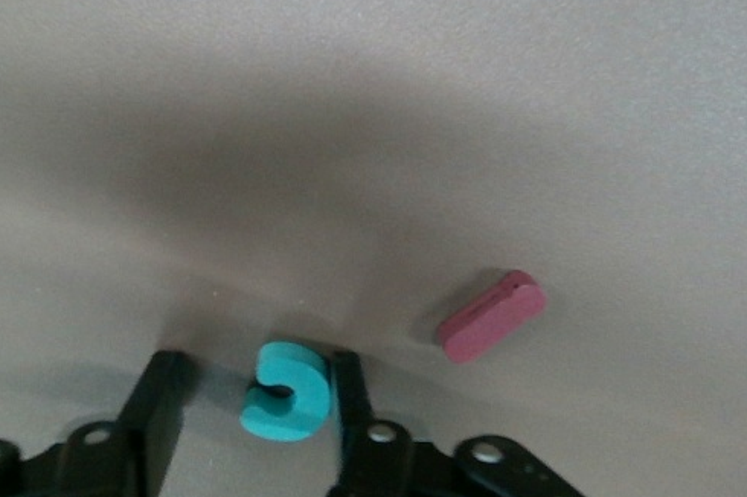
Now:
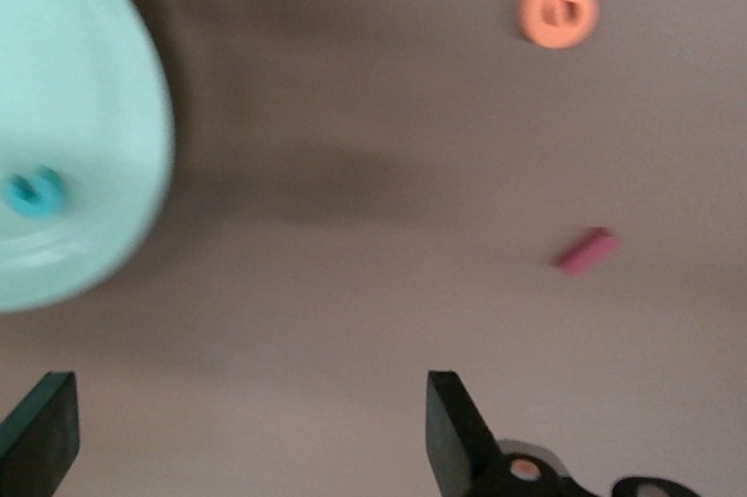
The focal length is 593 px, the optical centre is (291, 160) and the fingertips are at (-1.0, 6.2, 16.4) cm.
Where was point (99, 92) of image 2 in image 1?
out of view
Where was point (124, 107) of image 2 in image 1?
out of view
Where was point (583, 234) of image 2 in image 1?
[480, 283]
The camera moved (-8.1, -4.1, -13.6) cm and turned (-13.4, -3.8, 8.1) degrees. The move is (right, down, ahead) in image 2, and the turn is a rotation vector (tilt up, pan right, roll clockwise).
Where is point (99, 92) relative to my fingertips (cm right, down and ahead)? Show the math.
Same point in image 1: out of view, so can't triangulate
Estimated depth ≈ 24.2 cm
Right of the camera = (x - centre x) * depth / focal length = (99 - 291) * 24.2 / 593 = -7.8 cm
Down from the camera = (y - centre y) * depth / focal length = (92 - 160) * 24.2 / 593 = -2.8 cm
From the fingertips = (right, down, depth) - fingertips = (-7.8, -2.8, 24.2) - (-1.0, 6.2, 16.4) = (-6.8, -9.0, 7.8) cm
Between the fingers? no
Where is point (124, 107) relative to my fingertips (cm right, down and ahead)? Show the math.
Same point in image 1: out of view, so can't triangulate
Estimated depth ≈ 24.1 cm
Right of the camera = (x - centre x) * depth / focal length = (124 - 291) * 24.1 / 593 = -6.8 cm
Down from the camera = (y - centre y) * depth / focal length = (107 - 160) * 24.1 / 593 = -2.2 cm
From the fingertips = (right, down, depth) - fingertips = (-6.8, -2.2, 24.1) - (-1.0, 6.2, 16.4) = (-5.8, -8.4, 7.7) cm
Between the fingers? no
